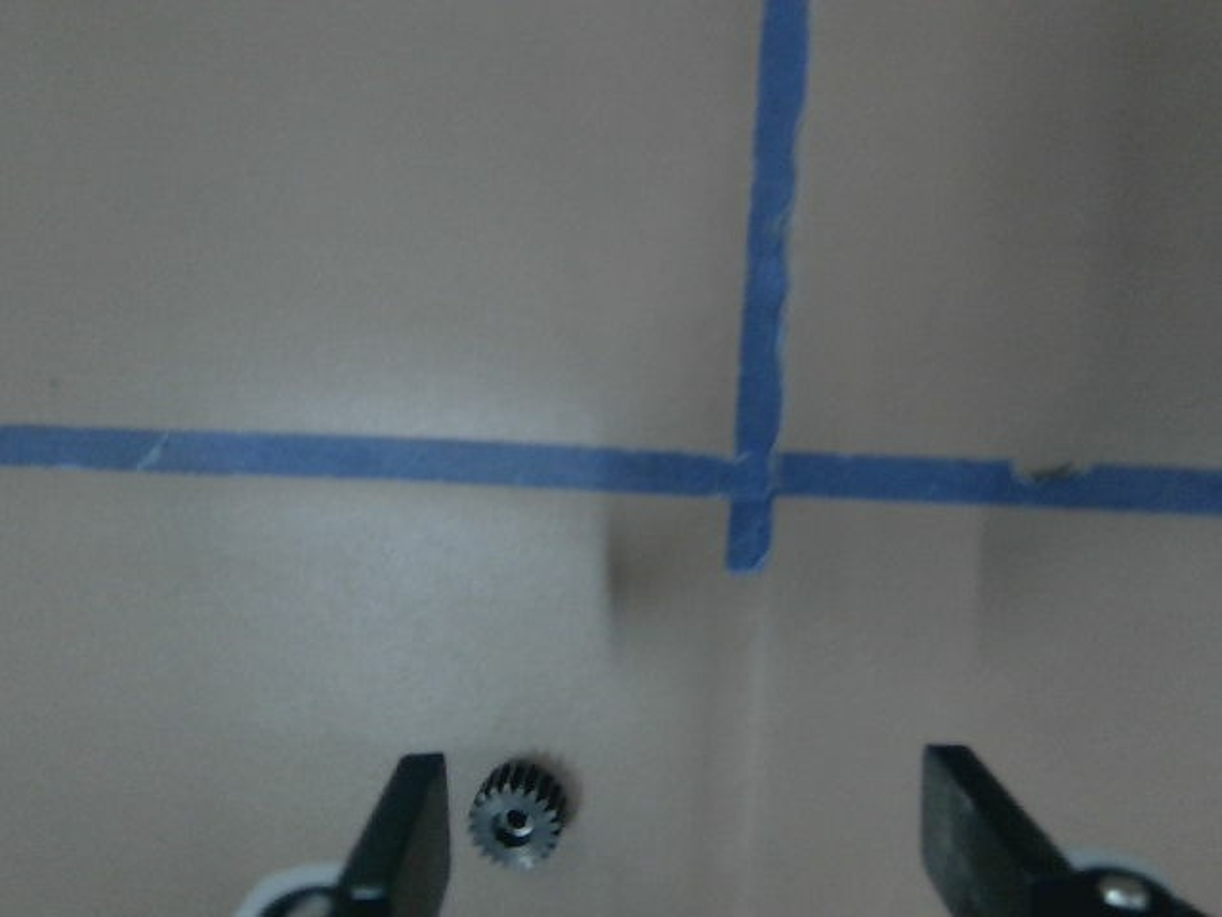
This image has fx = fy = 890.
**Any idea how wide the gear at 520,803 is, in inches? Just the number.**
0.8

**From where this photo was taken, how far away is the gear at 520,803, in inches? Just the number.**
8.0

